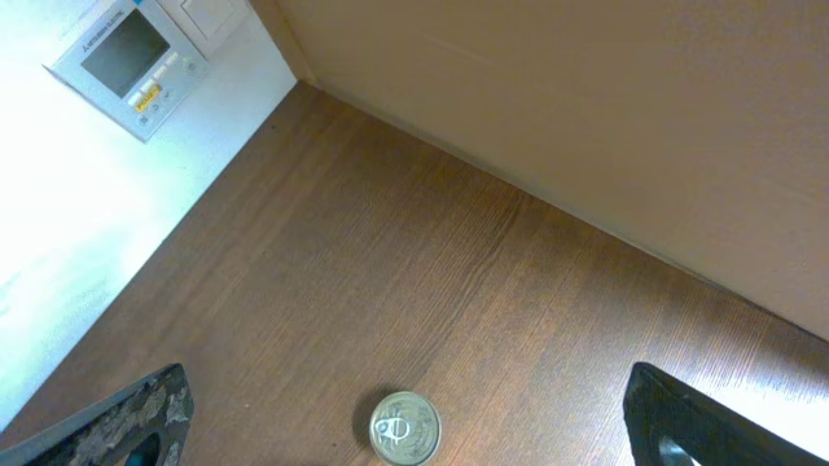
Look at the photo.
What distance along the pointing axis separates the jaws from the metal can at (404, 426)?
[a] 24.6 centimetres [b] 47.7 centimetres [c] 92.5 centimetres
a

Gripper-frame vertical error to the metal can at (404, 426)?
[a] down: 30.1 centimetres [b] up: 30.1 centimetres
a

